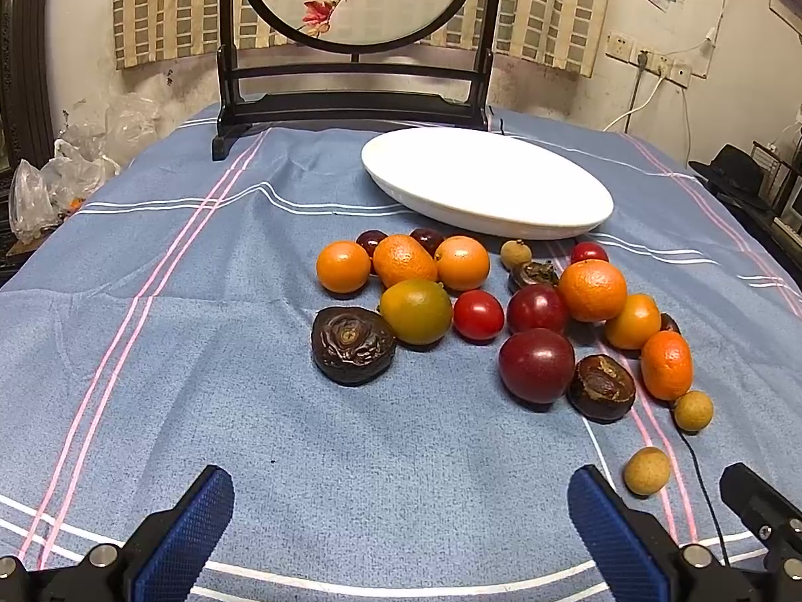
how far away is the small tan fruit located at (648,470) from the camera in this shot
(in meters) Format: JSON

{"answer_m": 0.166}

How wide do my fingers need to spread to hold the red tomato located at (478,314)? (in meters) Format: JSON

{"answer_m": 0.030}

Distance of the big orange located at (667,368) from the lens? (in meters) Format: JSON

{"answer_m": 0.203}

